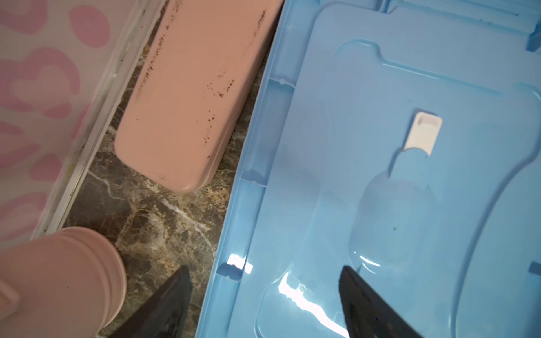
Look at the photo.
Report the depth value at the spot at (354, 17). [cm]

14.1 cm from the camera.

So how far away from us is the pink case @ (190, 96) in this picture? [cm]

About 12.8 cm from the camera.

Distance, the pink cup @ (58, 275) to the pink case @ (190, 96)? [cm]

Roughly 14.3 cm in a straight line.

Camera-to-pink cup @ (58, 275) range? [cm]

12.7 cm, roughly.

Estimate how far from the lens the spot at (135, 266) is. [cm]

I'd say 17.0 cm.

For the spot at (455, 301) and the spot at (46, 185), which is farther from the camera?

Farther: the spot at (46, 185)

